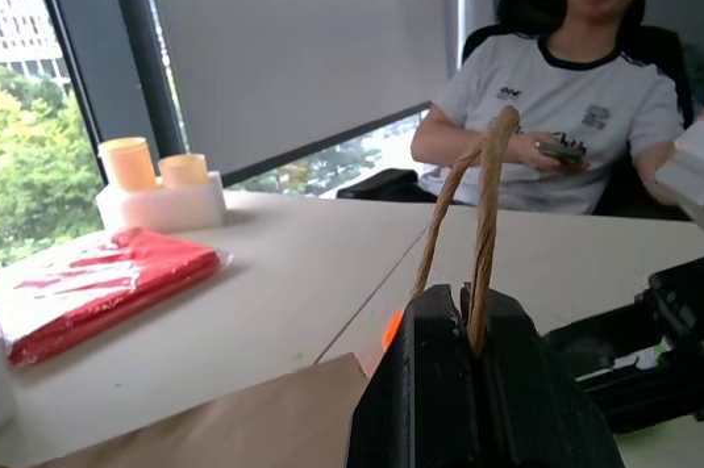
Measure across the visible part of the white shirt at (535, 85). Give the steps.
Actual span ~ 35.5 cm
Edges: (494, 37), (610, 171)
Span in the image = sqrt((610 - 494)**2 + (171 - 37)**2) = 177 px
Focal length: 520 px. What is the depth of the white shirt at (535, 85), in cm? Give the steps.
Distance from the camera = focal length * actual span / span in the image = 520 * 35.5 / 177 = 104.3 cm
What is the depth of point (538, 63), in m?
0.994
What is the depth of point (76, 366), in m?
0.414
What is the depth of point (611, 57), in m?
0.962
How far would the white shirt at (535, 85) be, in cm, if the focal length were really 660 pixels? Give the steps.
Distance from the camera = focal length * actual span / span in the image = 660 * 35.5 / 177 = 132.4 cm
